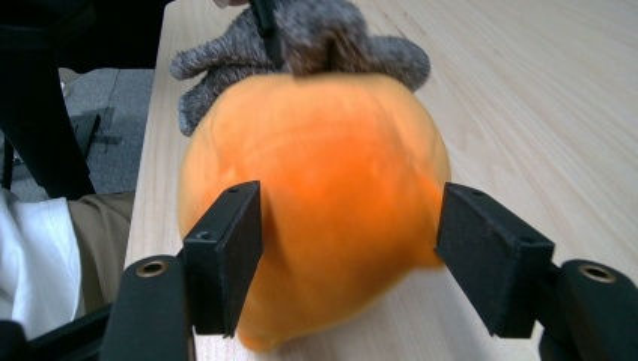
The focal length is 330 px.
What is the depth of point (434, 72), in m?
0.314
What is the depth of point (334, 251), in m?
0.097
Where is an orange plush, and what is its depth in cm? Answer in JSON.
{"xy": [331, 136], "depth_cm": 11.9}
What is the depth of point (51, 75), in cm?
34.8
